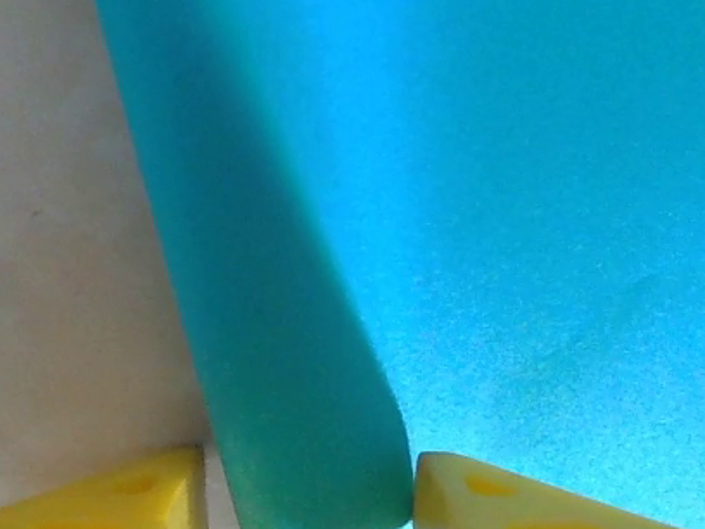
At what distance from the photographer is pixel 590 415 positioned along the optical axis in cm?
10.0

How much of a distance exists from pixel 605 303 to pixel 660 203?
1.5cm

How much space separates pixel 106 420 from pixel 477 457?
0.167 ft

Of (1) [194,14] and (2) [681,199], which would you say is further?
(2) [681,199]

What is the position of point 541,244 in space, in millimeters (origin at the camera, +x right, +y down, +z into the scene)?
(24, -3, 87)

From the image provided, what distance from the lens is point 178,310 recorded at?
8.3 cm

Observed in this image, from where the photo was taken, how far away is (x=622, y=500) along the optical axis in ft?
0.353

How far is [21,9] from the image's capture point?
6.7 centimetres

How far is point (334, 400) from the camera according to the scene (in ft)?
0.286

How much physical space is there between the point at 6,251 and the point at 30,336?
11mm

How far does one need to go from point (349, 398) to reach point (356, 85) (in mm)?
39

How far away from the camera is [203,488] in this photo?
0.086m

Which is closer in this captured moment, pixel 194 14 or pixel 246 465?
pixel 194 14

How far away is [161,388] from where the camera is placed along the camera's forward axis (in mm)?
87

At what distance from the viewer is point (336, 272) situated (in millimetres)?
81

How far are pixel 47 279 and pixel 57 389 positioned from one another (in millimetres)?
15

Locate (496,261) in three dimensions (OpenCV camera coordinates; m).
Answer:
(0.018, 0.000, 0.087)

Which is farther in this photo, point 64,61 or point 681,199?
point 681,199

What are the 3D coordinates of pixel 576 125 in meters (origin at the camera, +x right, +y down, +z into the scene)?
(0.027, -0.017, 0.082)

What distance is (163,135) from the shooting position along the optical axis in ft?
0.233
